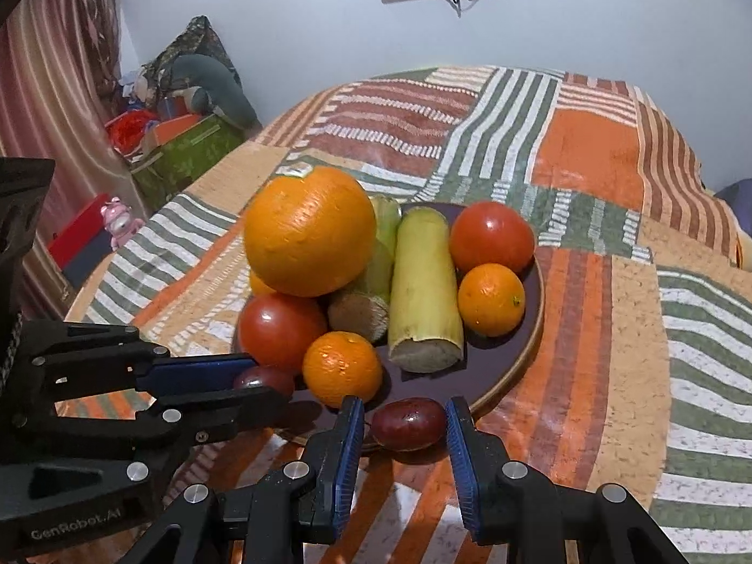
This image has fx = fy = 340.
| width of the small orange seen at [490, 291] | 1.2in |
